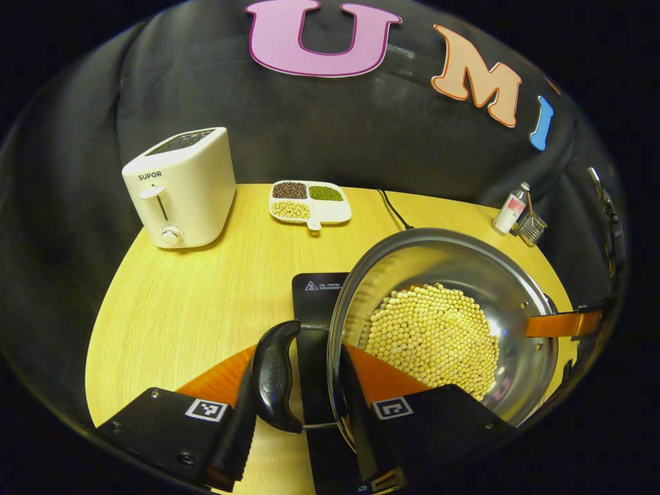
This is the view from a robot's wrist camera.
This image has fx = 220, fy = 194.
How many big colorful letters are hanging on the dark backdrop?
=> There are three big letters.
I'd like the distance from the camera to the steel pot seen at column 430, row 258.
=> Around 21.0 centimetres
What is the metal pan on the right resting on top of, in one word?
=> Cooktop
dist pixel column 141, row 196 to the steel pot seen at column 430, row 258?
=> Around 34.4 centimetres
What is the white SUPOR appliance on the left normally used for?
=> Toasting bread
